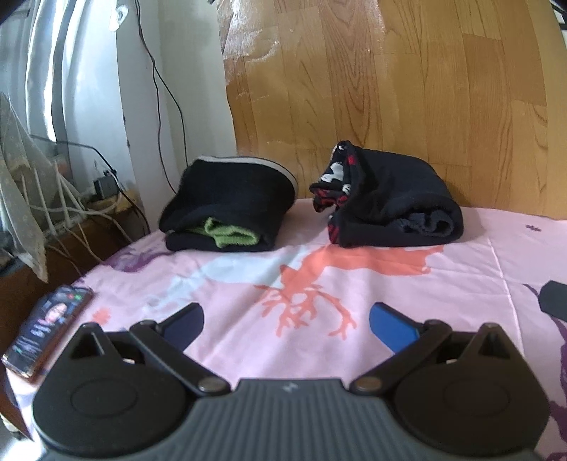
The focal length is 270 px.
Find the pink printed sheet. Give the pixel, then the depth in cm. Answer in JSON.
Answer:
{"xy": [354, 284], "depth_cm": 23.7}

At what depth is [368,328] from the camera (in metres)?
0.186

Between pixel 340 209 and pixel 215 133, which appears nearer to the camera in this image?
pixel 340 209

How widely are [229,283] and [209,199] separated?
148 mm

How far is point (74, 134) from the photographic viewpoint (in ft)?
1.781

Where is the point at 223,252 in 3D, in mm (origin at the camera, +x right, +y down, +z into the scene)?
(-82, 10, 321)

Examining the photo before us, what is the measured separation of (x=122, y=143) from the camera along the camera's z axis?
47.5 centimetres

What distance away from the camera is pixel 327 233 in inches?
13.25

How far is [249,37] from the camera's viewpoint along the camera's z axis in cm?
41.0

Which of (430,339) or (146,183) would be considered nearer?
(430,339)

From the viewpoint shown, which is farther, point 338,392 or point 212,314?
point 212,314

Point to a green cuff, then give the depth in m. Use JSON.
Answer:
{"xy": [235, 239], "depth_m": 0.309}

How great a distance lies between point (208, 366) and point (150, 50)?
2.267 ft

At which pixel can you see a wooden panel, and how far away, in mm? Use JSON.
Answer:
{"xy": [390, 89], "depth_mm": 370}

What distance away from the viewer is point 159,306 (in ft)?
0.774

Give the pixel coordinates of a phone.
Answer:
[50, 326]

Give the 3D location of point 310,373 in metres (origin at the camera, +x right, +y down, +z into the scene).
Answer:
(0.014, 0.084, 0.157)

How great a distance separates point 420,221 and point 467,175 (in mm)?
211

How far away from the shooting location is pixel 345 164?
0.362 metres

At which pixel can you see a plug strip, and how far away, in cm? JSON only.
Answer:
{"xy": [106, 187], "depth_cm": 48.1}

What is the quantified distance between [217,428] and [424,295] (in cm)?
20.9

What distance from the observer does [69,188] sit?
433 millimetres
